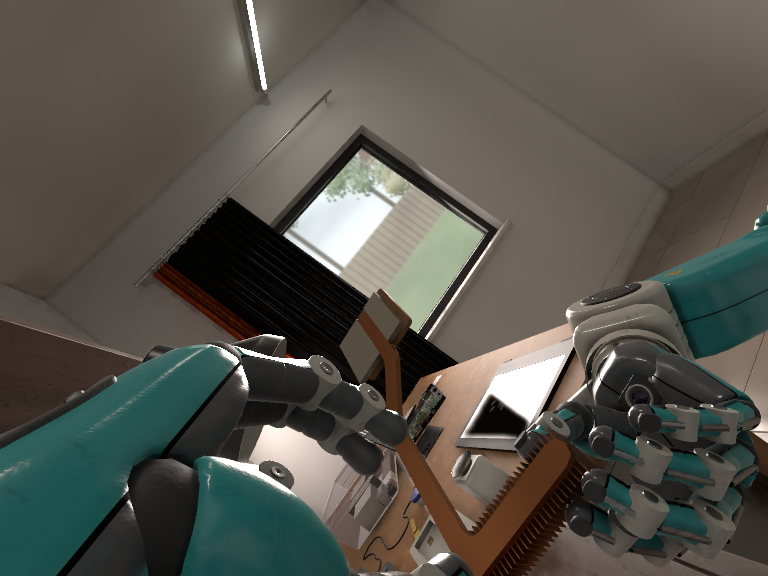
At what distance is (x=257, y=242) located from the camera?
2.33 meters

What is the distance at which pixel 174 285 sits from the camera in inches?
86.54

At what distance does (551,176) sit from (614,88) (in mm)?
610

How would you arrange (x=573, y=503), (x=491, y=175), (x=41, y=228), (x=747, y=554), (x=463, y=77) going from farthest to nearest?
(x=463, y=77), (x=491, y=175), (x=41, y=228), (x=747, y=554), (x=573, y=503)

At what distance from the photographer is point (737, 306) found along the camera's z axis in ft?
0.81

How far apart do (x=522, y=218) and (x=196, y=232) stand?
6.418 ft

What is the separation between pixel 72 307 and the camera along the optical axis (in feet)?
7.07

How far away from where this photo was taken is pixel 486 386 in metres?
1.09

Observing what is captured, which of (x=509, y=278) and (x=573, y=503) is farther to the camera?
(x=509, y=278)

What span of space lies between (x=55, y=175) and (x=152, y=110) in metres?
0.52

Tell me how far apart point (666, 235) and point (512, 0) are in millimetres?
1702

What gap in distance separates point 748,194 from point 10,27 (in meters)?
3.06

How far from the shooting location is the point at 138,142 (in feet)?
6.67

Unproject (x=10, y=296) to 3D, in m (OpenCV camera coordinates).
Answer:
(-1.581, 0.036, 1.772)

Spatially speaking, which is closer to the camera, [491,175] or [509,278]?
[509,278]

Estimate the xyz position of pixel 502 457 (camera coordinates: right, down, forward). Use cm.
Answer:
(21.0, 30.0, 74.2)

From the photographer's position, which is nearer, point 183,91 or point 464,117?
point 183,91

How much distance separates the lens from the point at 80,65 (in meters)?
1.57

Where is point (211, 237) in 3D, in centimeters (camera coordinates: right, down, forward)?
(-94.9, -27.8, 230.3)

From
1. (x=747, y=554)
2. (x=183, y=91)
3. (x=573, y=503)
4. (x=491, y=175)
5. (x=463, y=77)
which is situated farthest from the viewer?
(x=463, y=77)

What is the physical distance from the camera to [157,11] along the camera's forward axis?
1696mm

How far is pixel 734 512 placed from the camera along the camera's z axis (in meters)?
0.13

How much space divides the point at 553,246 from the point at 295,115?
1.84 m
